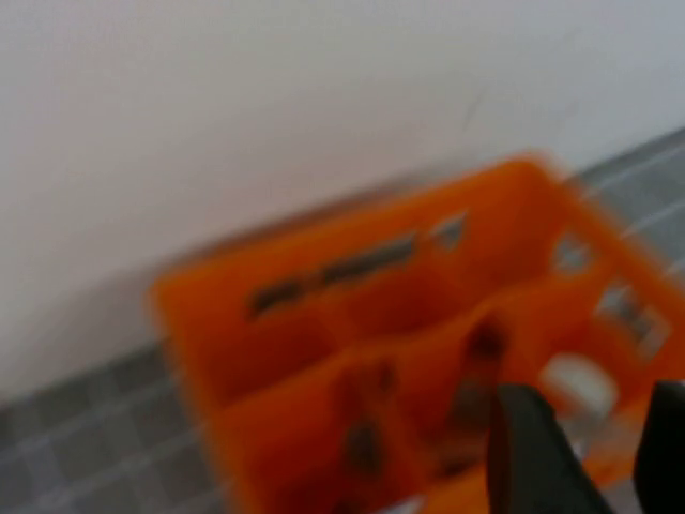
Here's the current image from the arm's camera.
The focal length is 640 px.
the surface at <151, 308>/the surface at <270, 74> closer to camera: the surface at <270, 74>
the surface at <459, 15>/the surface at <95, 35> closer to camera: the surface at <95, 35>
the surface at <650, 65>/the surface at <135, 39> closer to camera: the surface at <135, 39>
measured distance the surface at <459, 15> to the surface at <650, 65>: 17.8 centimetres
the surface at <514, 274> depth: 41.7 centimetres
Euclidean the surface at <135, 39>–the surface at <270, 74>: 6.6 centimetres
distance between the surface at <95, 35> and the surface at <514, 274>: 27.9 centimetres
